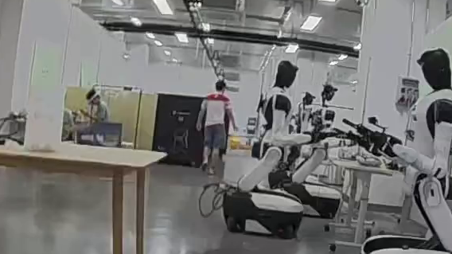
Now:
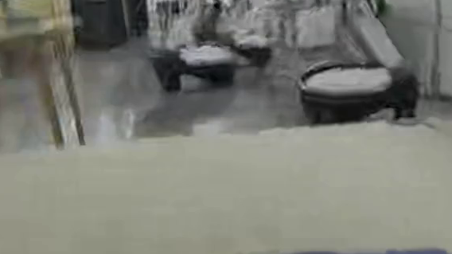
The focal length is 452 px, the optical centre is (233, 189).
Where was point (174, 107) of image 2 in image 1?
[235, 250]
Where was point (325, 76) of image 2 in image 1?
[388, 252]
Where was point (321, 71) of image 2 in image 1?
[385, 244]
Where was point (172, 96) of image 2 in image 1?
[234, 238]
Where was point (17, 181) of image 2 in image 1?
out of view
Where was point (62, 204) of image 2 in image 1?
out of view
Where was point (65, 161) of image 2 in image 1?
out of view
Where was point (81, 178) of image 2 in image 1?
out of view
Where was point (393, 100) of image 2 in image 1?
out of view
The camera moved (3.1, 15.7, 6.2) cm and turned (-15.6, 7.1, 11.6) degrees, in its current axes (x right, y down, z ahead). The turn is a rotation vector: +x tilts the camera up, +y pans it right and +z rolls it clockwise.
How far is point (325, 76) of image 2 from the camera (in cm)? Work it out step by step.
Same point in image 1: (388, 252)
Lens distortion: too large to triangulate
Estimated depth ≈ 256.0 cm
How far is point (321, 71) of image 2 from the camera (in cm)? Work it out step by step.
Same point in image 1: (385, 244)
Lens distortion: too large to triangulate
Estimated depth ≈ 263.7 cm
